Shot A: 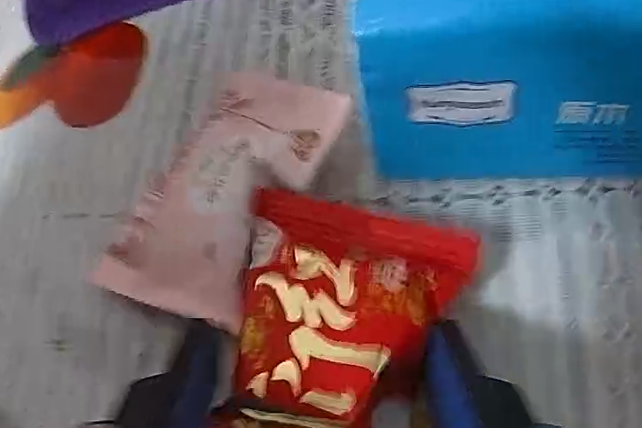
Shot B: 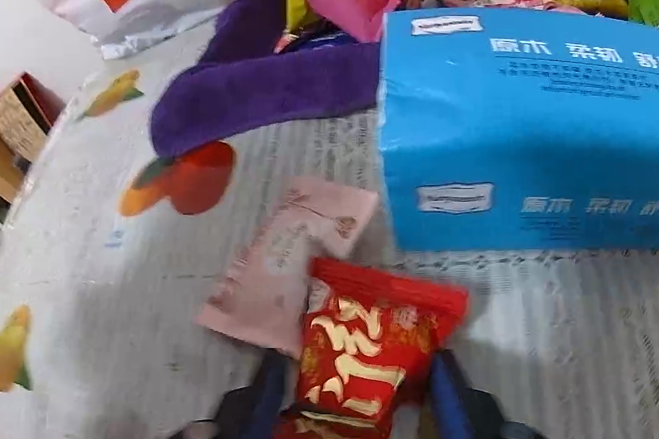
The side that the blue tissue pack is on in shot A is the right.
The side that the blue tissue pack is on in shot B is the right.
